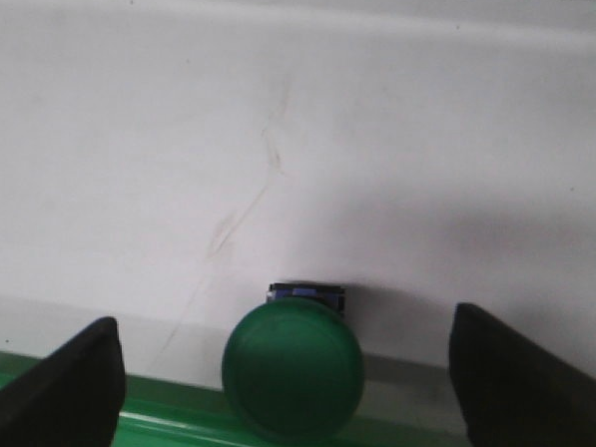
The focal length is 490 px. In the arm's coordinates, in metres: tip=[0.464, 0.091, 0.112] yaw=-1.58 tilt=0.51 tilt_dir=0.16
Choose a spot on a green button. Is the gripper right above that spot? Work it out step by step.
Green button: pixel (292, 360)
Where the gripper would land: (299, 340)
Gap right in the image ~ -0.002 m
Gap up in the image ~ -0.005 m
Image right, in the arm's axes = (cos(yaw), sin(yaw)) = (cos(-1.58), sin(-1.58)) = (-0.009, -1.000)
Image up, in the arm's axes = (-sin(yaw), cos(yaw)) = (1.000, -0.009)
Move = gap right * image right + gap up * image up = -0.002 * (-0.009, -1.000) + (-0.005) * (1.000, -0.009) = (-0.005, 0.002) m
Goal = tip + move = (0.464, 0.091) + (-0.005, 0.002) = (0.459, 0.093) m
Length of the move = sqrt((-0.005)**2 + 0.002**2) = 0.005 m
Lined up (within 0.02 m)? 0.005 < 0.02, so yes
